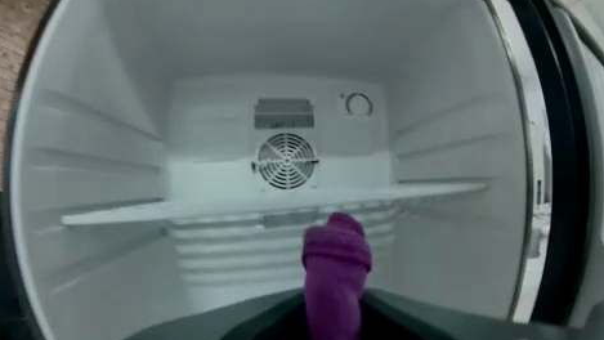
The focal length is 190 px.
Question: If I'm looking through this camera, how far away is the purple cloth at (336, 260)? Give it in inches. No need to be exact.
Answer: Approximately 3 in

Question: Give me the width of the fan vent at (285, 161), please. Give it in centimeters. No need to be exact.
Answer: Approximately 8 cm

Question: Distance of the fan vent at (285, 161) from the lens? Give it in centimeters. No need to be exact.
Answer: Approximately 26 cm

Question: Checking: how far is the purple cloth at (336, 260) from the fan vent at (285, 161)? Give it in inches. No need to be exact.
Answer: Approximately 8 in

